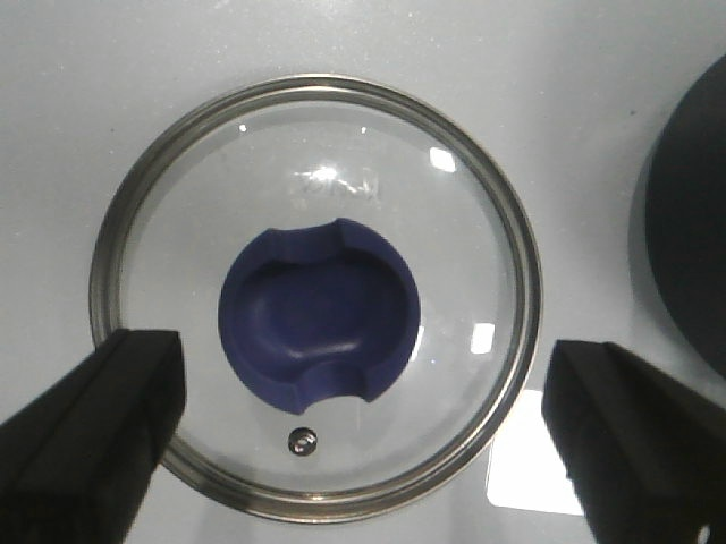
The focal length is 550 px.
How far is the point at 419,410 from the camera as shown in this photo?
0.748ft

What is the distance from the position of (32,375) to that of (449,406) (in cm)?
16.6

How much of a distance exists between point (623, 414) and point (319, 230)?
10.7cm

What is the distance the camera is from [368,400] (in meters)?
0.170

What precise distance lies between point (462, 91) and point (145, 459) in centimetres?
19.0

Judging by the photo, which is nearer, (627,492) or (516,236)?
(627,492)

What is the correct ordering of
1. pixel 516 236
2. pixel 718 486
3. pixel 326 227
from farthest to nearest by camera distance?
pixel 516 236, pixel 326 227, pixel 718 486

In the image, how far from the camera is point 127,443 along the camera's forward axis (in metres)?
0.077

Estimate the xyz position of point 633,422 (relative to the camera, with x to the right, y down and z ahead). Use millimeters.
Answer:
(39, 25, 80)

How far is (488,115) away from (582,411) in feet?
0.539

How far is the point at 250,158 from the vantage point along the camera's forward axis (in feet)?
0.739

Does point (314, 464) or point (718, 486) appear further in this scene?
point (314, 464)

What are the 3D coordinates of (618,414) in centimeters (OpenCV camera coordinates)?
(3.7, 2.4, 8.2)

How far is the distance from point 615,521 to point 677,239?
6.16 inches

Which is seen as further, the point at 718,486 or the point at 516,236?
the point at 516,236

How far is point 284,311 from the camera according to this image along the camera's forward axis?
17.4 cm

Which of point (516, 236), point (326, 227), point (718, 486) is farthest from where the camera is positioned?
point (516, 236)

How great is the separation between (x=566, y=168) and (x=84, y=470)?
21.0 centimetres

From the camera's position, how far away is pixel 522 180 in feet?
0.757

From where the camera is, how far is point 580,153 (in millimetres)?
231

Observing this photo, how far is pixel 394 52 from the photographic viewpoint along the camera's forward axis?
22.9cm

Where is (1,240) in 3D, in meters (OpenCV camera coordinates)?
(-0.142, -0.002, 0.220)

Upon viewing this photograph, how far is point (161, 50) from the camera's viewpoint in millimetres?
224
